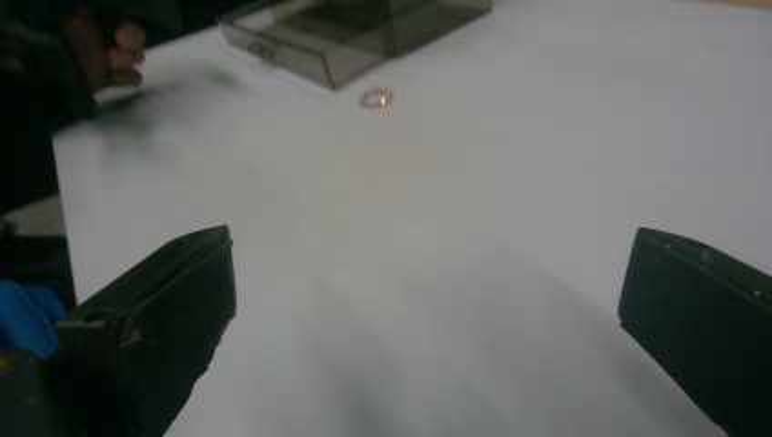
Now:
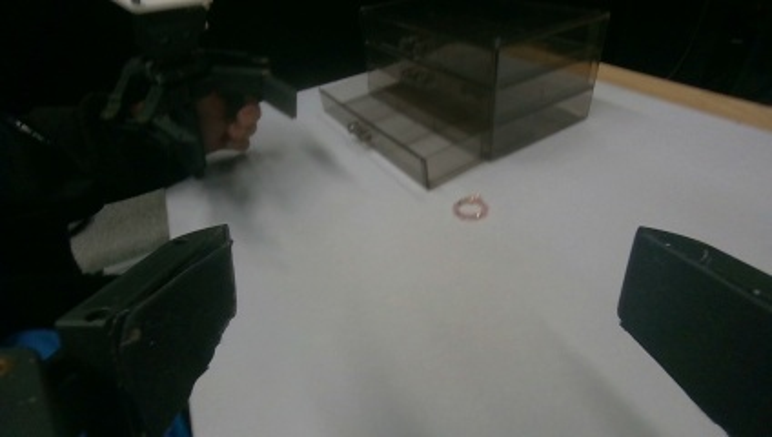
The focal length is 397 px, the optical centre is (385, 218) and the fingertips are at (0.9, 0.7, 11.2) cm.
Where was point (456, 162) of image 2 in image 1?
[361, 65]
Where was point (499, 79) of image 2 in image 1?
out of view
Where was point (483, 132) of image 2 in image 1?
[383, 27]
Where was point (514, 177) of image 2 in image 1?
[420, 69]
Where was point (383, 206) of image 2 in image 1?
[288, 112]
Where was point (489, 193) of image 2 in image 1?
[395, 84]
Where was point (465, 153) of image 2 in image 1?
[370, 55]
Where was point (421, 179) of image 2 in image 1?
[326, 82]
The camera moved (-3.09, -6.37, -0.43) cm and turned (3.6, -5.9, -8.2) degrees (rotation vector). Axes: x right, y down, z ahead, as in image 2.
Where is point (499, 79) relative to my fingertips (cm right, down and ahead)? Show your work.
In image 1: out of view, so can't triangulate
Depth by eye ≈ 31.9 cm
Right of the camera = (x - centre x) · depth / focal length = (499 - 385) · 31.9 / 397 = 9.2 cm
Down from the camera = (y - centre y) · depth / focal length = (79 - 218) · 31.9 / 397 = -11.2 cm
Offset = (right, down, depth) - fingertips = (9.2, -11.2, 31.9) - (0.9, 0.7, 11.2) = (8.3, -11.9, 20.7) cm
If I closed now, would that point be between the fingertips? no
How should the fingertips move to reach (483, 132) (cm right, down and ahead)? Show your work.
In image 1: (383, 27)
Lens distortion: small
With the camera's turn undone = (383, 27) rotated by (-3.6, 5.9, 8.2) degrees = (448, 60)
Parallax in y = 60 - 132 = -72 px
Pixels from centre = 60 - 218 = -158 px
Depth = (focal length · move down - pixels from centre · move ahead) / parallax = (397 · (-6.37) - (-158) · (-0.43)) / (-72) = (-2528.89 - 67.94) / (-72) = -2596.83 / (-72) = 36.1 cm
Right of the camera = (x - centre x) · depth / focal length = (483 - 385) · 36.1 / 397 = 8.9 cm
Down from the camera = (y - centre y) · depth / focal length = (132 - 218) · 36.1 / 397 = -7.8 cm
Offset = (right, down, depth) - fingertips = (8.9, -7.8, 36.1) - (0.9, 0.7, 11.2) = (8.0, -8.5, 24.9) cm
If I closed now, would that point be between the fingertips? no
